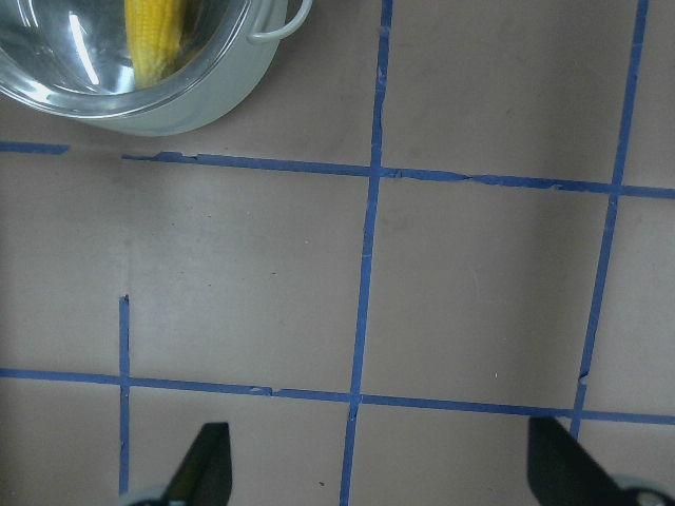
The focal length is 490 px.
Need the closer of the spot at <566, 131> and the spot at <96, 121> to the camera. Tell me briefly.
Answer: Looks like the spot at <96, 121>.
Estimate the camera's range to the spot at <463, 290>. Roughly is fine. Tell me briefly.
Answer: Maybe 49 cm.
I need to know which is nearer the camera, the spot at <612, 487> or the spot at <430, 442>. Answer in a sentence.
Answer: The closer one is the spot at <612, 487>.
Is the spot at <7, 339> out past 90 cm from the camera?
Answer: no
What is the distance between the camera and the spot at <252, 411>? Roughly is fine. Answer in a sentence.
Answer: That's 52 cm.
